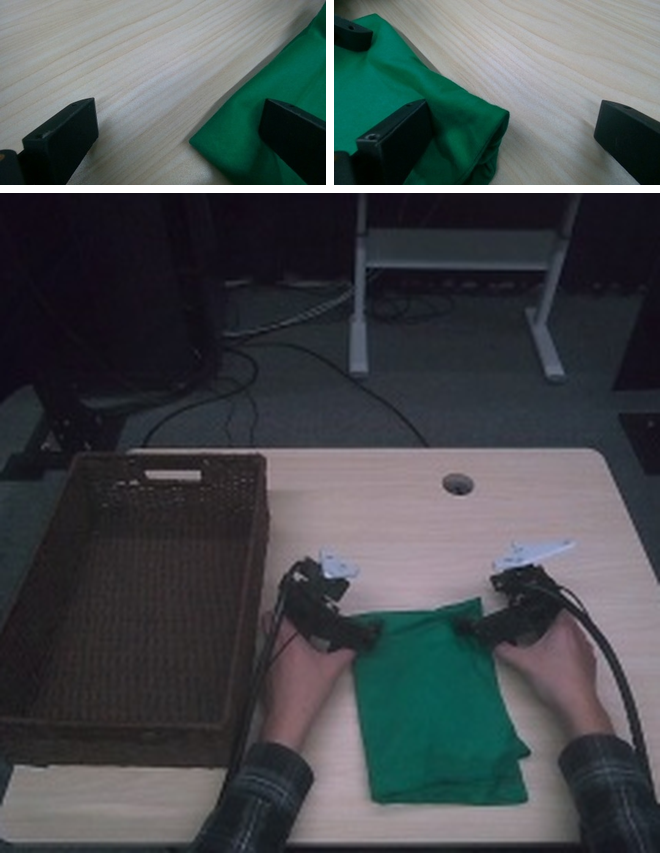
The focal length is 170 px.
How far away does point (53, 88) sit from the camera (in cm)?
10.9

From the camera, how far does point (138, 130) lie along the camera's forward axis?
98mm

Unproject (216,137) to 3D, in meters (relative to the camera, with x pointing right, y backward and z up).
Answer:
(0.027, -0.084, -0.023)

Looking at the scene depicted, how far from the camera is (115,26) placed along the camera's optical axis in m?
0.137

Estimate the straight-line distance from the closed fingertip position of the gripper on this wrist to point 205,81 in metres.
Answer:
0.025

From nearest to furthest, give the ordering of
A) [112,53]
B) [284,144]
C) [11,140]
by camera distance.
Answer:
[284,144] < [11,140] < [112,53]

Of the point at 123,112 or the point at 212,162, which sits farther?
the point at 123,112

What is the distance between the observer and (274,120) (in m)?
0.078

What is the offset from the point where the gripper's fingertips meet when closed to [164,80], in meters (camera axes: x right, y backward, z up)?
(-0.008, -0.001, 0.016)

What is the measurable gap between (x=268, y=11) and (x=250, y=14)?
0.020 meters

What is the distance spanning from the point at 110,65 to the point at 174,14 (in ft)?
0.244

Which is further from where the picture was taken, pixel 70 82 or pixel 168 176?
pixel 70 82

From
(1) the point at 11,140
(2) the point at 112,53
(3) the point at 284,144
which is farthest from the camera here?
(2) the point at 112,53

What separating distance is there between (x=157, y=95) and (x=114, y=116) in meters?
0.029

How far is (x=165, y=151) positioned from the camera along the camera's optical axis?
3.66 inches

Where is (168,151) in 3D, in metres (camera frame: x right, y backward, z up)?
(0.003, -0.093, -0.033)

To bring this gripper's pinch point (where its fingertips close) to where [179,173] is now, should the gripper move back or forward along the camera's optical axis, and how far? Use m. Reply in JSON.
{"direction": "back", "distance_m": 0.026}

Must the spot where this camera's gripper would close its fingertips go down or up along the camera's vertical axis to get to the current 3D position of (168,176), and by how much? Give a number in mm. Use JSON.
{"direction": "down", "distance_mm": 36}

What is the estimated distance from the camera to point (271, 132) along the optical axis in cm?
7.9

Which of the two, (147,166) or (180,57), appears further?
(180,57)

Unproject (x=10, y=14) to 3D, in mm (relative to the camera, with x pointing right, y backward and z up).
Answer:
(-127, -139, 65)

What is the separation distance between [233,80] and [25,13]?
0.583 feet

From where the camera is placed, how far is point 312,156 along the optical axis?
0.060 meters

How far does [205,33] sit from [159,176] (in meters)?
0.111

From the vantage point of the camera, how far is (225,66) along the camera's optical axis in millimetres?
122

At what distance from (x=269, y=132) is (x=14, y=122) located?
0.456 feet

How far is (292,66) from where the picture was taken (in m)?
0.105
